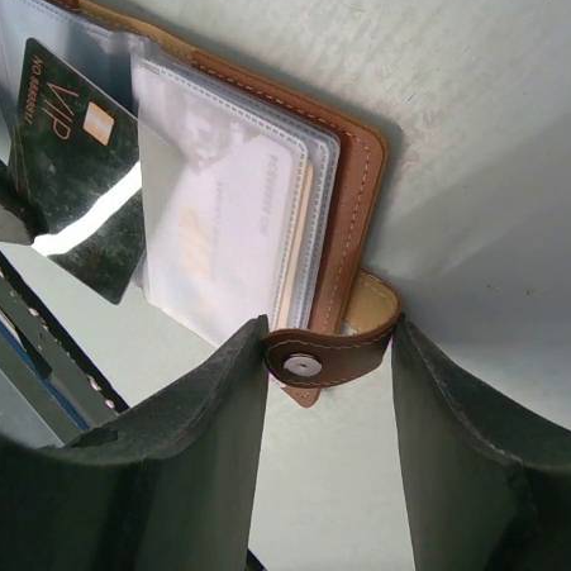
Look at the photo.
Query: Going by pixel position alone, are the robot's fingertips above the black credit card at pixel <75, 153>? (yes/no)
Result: No
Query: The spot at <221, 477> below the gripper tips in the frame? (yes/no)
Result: Yes
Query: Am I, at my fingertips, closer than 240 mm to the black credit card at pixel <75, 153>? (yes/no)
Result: Yes
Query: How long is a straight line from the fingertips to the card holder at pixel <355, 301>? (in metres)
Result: 0.011 m
